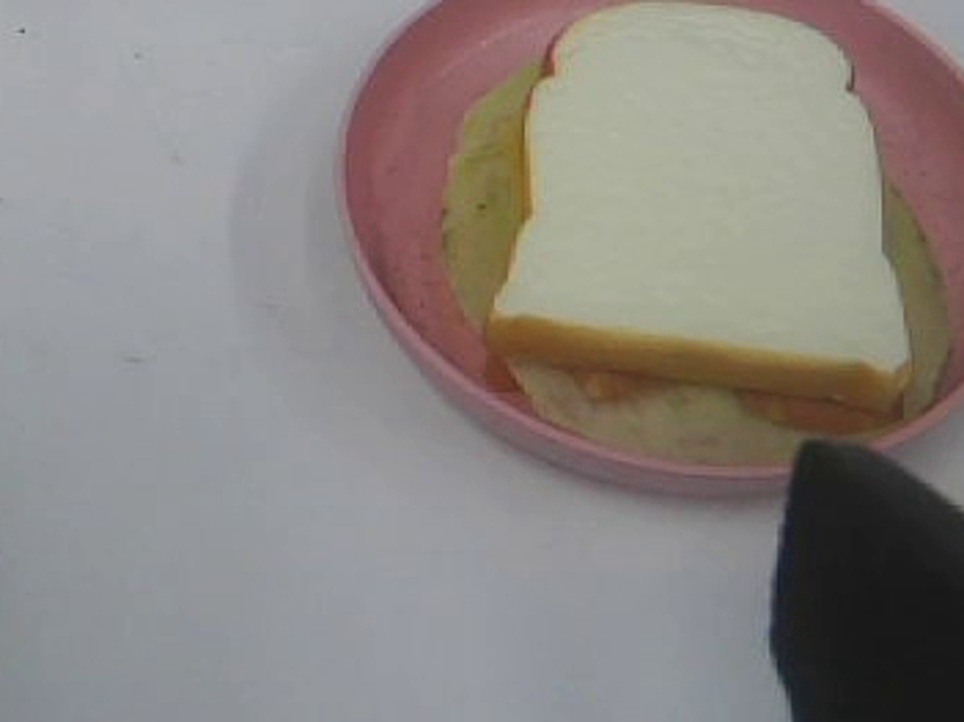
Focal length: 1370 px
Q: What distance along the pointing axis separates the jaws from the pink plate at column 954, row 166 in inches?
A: 11.8
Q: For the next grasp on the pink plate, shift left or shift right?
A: right
